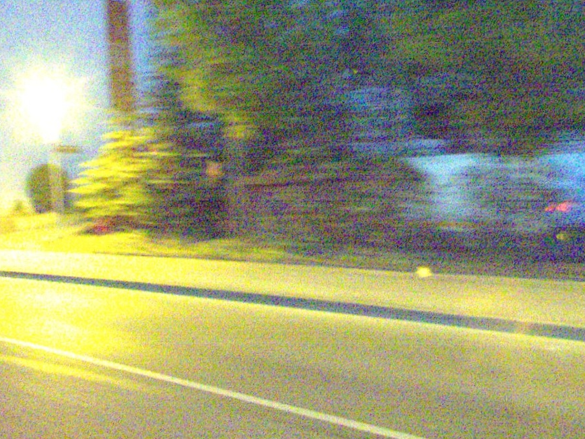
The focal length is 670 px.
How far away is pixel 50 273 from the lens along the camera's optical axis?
1383 centimetres

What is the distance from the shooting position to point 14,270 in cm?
1473

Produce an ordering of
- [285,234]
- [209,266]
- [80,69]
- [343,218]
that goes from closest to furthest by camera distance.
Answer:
[343,218]
[209,266]
[285,234]
[80,69]

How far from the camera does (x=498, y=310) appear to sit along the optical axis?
8000mm

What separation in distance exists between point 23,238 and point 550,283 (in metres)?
17.8

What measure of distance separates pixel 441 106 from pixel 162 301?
1815 cm

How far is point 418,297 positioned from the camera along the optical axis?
9203 mm

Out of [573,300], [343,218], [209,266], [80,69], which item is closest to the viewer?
[573,300]

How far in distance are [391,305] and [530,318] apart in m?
1.74

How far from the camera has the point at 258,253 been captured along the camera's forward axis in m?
13.6

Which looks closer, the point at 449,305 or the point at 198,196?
the point at 449,305

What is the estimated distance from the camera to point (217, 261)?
13790 mm

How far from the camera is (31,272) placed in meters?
14.1

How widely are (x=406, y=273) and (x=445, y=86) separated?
1584 centimetres

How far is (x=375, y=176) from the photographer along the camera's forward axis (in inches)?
492

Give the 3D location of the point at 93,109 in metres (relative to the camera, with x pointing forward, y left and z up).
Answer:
(27.01, 8.13, 4.37)

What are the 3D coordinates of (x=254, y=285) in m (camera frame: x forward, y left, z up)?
(10.75, 0.62, -1.03)

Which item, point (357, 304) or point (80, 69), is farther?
point (80, 69)

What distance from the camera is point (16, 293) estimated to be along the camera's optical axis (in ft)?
38.8

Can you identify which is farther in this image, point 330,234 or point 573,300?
point 330,234

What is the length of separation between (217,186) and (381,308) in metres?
9.70

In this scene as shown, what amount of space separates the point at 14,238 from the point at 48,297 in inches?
481

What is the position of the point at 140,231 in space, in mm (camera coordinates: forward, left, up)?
(17397, 3980, -317)
